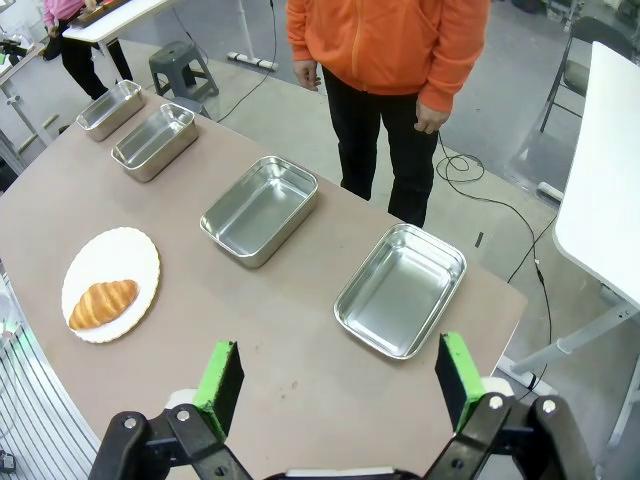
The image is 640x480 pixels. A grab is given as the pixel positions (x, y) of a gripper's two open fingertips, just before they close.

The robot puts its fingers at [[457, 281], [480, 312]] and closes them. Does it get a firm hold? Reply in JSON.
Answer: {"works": false, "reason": "finger_hits_object"}

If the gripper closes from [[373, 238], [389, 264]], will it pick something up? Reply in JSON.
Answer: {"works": true}

